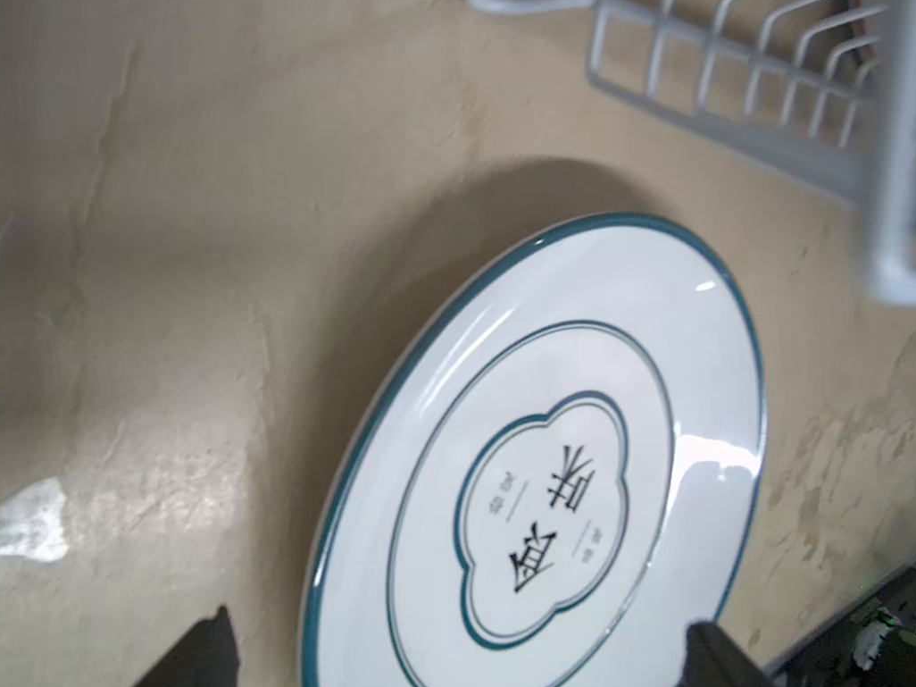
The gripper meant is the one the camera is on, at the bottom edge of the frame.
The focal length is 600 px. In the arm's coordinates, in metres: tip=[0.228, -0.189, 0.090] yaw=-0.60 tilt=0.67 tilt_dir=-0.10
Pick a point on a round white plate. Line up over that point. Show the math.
Round white plate: pixel (541, 508)
Where the gripper would land: (318, 521)
Offset right in the picture ≈ 0.086 m
Offset up in the picture ≈ -0.028 m, ignoring height (the point only appears above the landing spot because of the viewpoint)
Picture right, in the arm's axes = (cos(yaw), sin(yaw)) = (cos(-0.60), sin(-0.60)) = (0.825, -0.565)
Picture up, in the arm's axes = (-sin(yaw), cos(yaw)) = (0.565, 0.825)
Move = offset right × picture right + offset up × picture up = 0.086 × (0.825, -0.565) + (-0.028) × (0.565, 0.825) = (0.055, -0.072) m
Target = tip + move = (0.228, -0.189) + (0.055, -0.072) = (0.283, -0.261) m
Length of the move = √(0.055² + (-0.072)²) = 0.091 m
Already lined up (within 0.02 m)? 0.091 ≥ 0.02, so no
